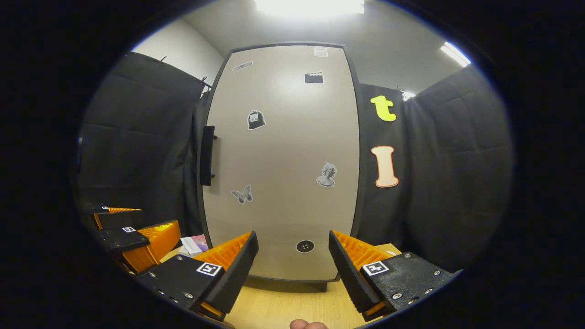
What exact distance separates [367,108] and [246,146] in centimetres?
105.0

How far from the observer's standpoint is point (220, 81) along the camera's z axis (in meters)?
0.32

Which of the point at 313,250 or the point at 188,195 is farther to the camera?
the point at 188,195

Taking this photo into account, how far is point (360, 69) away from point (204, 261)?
62.62 inches

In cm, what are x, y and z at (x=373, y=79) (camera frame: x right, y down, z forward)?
(71.9, -90.4, 91.8)

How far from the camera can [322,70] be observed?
29.9cm

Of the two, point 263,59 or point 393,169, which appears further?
point 393,169

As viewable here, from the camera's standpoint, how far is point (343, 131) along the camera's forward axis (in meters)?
0.29

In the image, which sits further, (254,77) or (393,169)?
(393,169)

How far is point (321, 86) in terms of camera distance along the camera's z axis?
0.30 m

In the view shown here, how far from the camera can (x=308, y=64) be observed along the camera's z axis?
0.994 feet

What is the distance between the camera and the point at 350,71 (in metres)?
0.29

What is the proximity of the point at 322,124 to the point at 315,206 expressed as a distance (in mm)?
204

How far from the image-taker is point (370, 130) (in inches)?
36.80

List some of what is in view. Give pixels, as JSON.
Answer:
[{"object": "wooden table", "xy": [283, 310]}]

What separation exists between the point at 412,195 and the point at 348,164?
0.78 m

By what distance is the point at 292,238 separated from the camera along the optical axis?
0.31m

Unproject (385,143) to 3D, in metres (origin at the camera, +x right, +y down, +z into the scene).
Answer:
(0.638, -0.192, 0.839)
